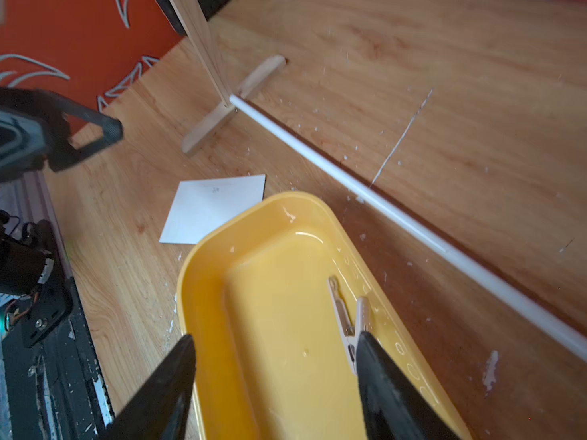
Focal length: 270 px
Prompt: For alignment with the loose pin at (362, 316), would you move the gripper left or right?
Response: Should be right.

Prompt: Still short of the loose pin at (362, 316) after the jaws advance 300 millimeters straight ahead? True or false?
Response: false

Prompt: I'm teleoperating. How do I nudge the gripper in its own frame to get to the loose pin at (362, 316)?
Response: Move 75 millimeters right, 110 millimeters down and 106 millimeters forward.

